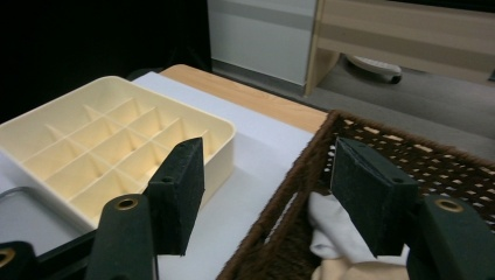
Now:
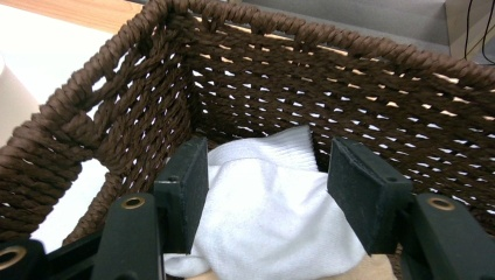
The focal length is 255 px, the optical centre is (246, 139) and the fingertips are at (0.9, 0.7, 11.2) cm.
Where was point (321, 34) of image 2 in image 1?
[417, 140]
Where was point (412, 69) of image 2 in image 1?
[468, 163]
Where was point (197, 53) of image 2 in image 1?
[341, 138]
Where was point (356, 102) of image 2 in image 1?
[433, 177]
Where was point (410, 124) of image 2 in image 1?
[470, 195]
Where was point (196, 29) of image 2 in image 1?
[345, 127]
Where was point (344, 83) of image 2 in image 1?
[427, 165]
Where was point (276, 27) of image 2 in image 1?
[392, 134]
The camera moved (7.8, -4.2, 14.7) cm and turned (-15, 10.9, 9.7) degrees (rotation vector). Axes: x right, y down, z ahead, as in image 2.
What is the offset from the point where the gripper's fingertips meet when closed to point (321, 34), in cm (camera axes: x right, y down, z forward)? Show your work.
Match in image 1: (417, 140)
Lens distortion: small, but the shift is too small to rely on once the turn is undone
Depth by eye: about 12.4 cm
Right of the camera = (x - centre x) * depth / focal length = (321 - 246) * 12.4 / 255 = 3.6 cm
Down from the camera = (y - centre y) * depth / focal length = (34 - 139) * 12.4 / 255 = -5.1 cm
Offset = (right, down, depth) - fingertips = (3.6, -5.1, 12.4) - (0.9, 0.7, 11.2) = (2.7, -5.8, 1.2) cm
Between the fingers? no
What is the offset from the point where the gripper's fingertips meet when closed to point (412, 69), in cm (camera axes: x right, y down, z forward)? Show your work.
Match in image 1: (468, 163)
Lens distortion: small, but the shift is too small to rely on once the turn is undone
Depth by eye: about 12.1 cm
Right of the camera = (x - centre x) * depth / focal length = (412 - 246) * 12.1 / 255 = 7.9 cm
Down from the camera = (y - centre y) * depth / focal length = (69 - 139) * 12.1 / 255 = -3.3 cm
Offset = (right, down, depth) - fingertips = (7.9, -3.3, 12.1) - (0.9, 0.7, 11.2) = (7.0, -4.0, 0.9) cm
Between the fingers? no
